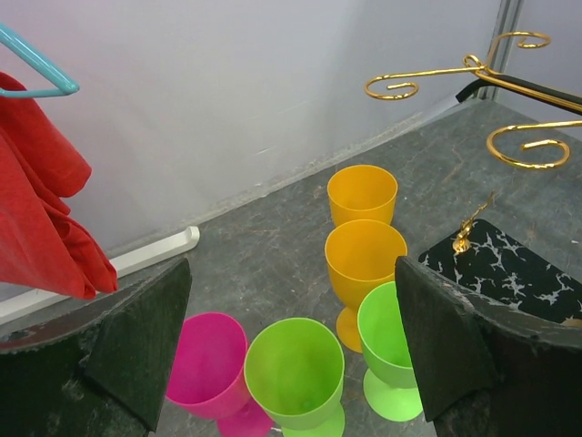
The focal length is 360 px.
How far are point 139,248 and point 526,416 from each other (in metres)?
0.623

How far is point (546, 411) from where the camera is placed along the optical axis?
0.062 meters

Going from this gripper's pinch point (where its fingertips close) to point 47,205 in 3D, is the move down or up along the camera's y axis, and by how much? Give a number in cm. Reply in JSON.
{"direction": "up", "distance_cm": 3.0}

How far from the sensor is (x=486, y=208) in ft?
1.954

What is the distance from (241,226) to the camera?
0.646m

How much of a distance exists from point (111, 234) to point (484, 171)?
2.227 ft

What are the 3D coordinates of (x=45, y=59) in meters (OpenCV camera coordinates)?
(-0.158, -0.100, 0.221)

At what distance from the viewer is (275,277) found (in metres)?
0.557

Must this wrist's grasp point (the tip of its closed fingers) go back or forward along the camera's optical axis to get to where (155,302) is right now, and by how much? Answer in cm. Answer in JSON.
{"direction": "back", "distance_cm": 3.7}

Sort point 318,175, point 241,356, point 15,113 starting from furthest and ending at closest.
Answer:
point 318,175 > point 241,356 > point 15,113

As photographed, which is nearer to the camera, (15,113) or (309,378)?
(15,113)

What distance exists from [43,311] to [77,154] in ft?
1.286

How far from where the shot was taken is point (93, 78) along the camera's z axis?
45.7 centimetres

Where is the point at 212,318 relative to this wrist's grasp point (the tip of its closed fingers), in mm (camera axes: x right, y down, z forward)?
(-78, 77, 190)

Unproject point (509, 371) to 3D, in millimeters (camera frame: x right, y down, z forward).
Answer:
(42, 30, 69)

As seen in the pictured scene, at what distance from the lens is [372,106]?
705 mm

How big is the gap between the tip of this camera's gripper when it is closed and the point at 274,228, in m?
0.481

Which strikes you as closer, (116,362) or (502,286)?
(116,362)

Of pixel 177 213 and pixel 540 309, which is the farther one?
pixel 177 213

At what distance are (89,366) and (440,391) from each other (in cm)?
9.2

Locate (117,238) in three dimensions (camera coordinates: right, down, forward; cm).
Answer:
(-31.1, 3.7, 61.3)

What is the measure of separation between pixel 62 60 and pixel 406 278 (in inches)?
19.51

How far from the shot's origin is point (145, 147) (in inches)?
21.28

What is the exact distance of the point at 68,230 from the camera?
0.326m

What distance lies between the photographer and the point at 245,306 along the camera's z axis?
52.8cm

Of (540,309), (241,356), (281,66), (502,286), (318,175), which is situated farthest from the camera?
(318,175)

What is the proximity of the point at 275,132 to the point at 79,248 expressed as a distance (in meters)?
0.382
